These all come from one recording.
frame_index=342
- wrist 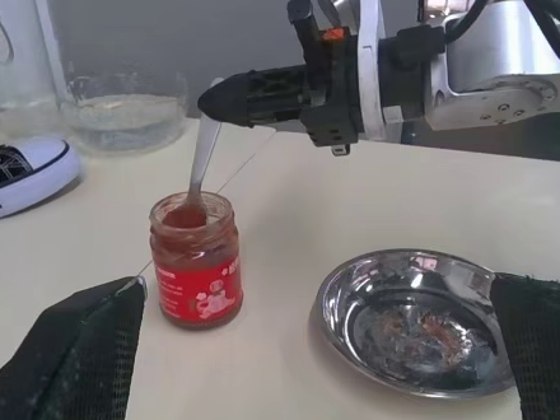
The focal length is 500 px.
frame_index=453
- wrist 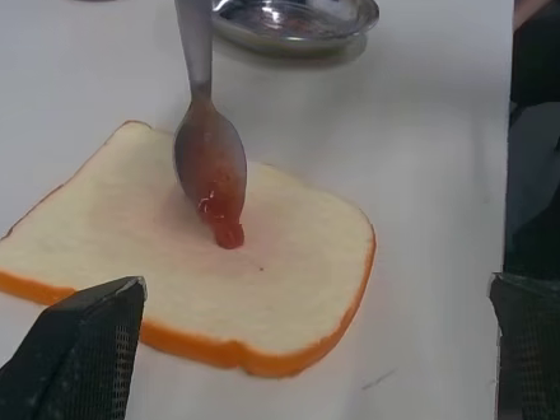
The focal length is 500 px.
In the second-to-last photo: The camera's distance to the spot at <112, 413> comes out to 3.0 inches.
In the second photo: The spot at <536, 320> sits 3.3 inches from the camera.
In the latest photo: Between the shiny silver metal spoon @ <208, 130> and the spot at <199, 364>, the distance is 3.1 inches.
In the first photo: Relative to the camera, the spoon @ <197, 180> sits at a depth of 12.7 inches.
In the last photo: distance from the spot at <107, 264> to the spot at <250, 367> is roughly 2.5 inches
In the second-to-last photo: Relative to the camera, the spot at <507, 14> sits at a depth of 9.7 inches.
